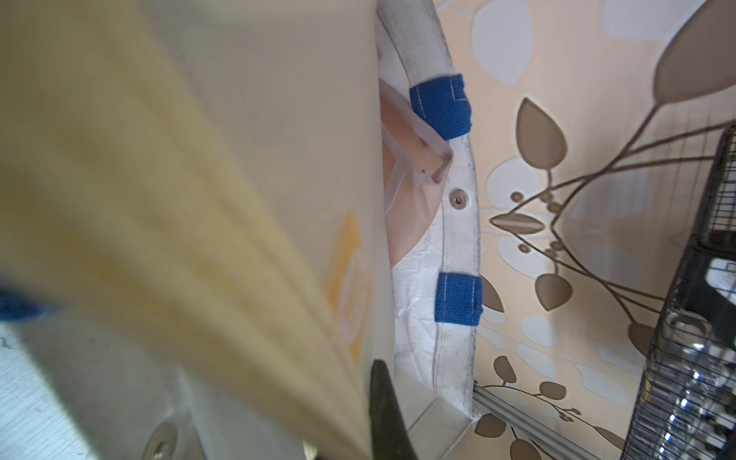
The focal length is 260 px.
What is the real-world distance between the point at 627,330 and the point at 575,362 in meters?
0.131

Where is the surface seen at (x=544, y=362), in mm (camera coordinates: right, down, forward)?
(353, 248, 508)

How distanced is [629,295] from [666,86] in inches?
9.48

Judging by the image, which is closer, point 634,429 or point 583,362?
point 634,429

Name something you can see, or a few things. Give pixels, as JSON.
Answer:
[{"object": "pouch", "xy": [199, 199]}]

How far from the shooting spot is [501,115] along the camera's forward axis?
1.041 feet

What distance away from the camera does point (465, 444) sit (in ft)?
2.301

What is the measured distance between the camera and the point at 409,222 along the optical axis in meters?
0.211

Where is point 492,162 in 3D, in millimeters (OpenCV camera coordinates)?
(176, -87, 359)

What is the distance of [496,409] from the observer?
715 millimetres

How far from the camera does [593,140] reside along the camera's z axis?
270mm

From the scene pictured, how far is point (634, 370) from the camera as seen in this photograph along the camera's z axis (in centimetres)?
38.5

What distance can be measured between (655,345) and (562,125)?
0.685ft

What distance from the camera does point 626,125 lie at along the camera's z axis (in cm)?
24.9

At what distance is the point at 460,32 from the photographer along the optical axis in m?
0.298

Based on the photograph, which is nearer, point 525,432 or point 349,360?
point 349,360

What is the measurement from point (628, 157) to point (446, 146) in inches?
8.84

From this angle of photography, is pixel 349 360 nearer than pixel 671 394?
Yes
